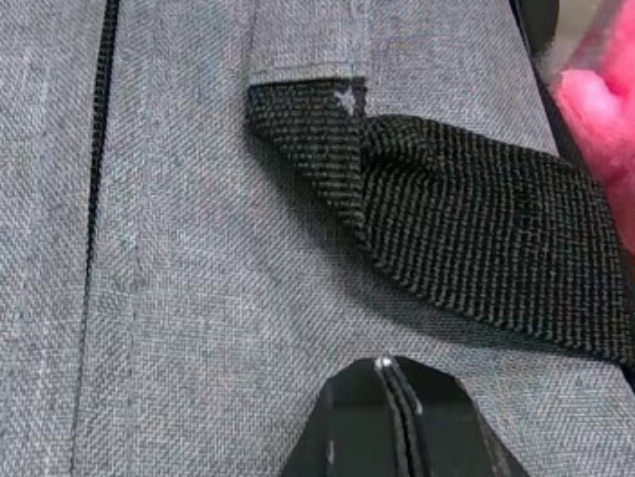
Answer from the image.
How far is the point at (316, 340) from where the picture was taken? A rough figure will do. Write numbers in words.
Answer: four inches
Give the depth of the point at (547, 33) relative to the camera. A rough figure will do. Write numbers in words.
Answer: seven inches
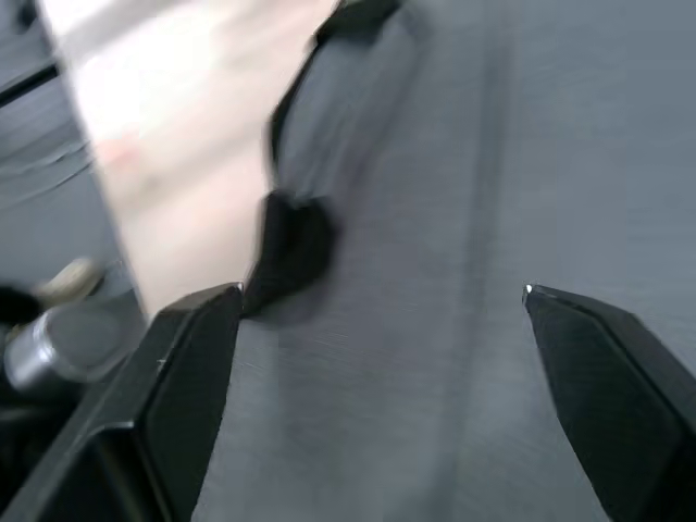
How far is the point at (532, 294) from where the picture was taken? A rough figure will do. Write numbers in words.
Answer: four inches
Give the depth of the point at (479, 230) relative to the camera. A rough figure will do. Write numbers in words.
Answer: six inches
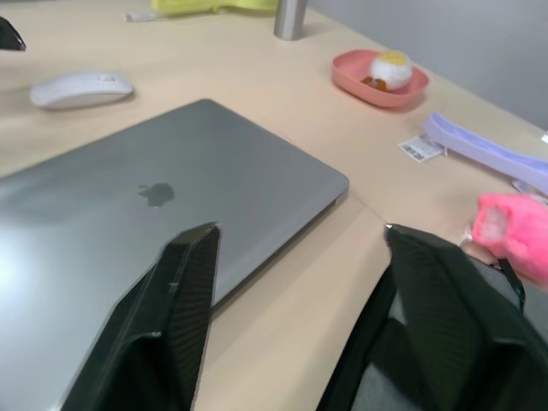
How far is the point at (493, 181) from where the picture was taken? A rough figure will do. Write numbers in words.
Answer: sixteen inches
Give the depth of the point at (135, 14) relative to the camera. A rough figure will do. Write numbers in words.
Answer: twenty-four inches
